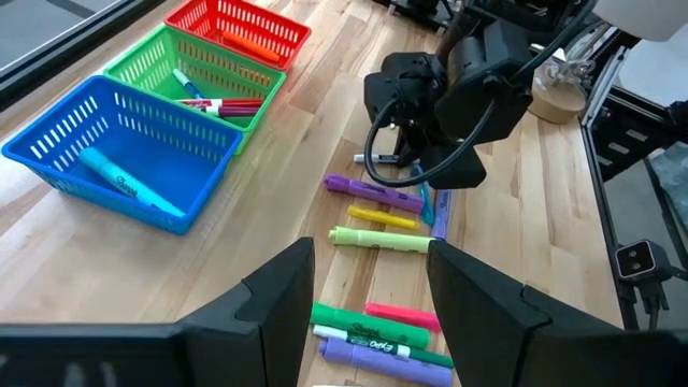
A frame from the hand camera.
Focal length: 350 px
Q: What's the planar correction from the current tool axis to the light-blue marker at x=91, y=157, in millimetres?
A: left by 251 millimetres and down by 21 millimetres
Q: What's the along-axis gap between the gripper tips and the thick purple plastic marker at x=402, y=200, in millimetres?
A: approx. 289 millimetres
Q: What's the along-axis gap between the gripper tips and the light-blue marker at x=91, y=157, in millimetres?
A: approx. 221 millimetres
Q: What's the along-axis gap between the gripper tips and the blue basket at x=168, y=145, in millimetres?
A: approx. 270 millimetres
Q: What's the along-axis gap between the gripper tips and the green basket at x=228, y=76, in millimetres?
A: approx. 354 millimetres
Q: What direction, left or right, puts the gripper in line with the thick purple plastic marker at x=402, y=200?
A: right
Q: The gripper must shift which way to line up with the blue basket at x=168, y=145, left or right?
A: left
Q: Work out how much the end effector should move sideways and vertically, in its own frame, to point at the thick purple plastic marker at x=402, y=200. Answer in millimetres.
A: right by 55 millimetres and down by 90 millimetres
